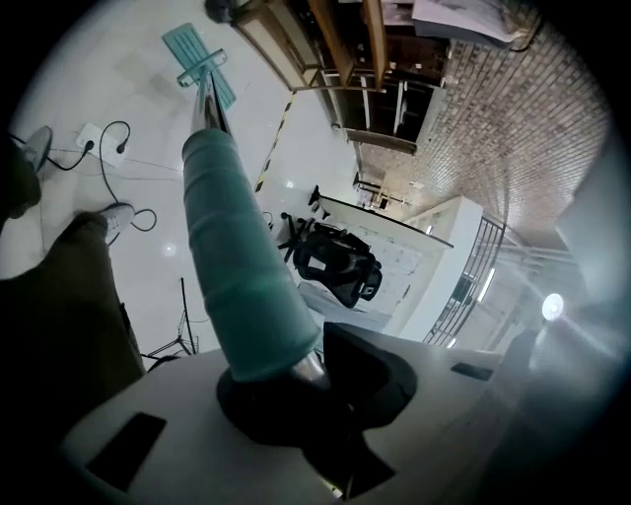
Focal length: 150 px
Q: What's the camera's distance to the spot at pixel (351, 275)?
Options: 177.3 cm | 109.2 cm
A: 109.2 cm
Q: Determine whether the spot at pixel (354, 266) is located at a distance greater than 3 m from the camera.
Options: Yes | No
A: No
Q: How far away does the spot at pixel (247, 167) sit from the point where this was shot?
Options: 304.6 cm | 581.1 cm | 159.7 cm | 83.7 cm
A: 83.7 cm
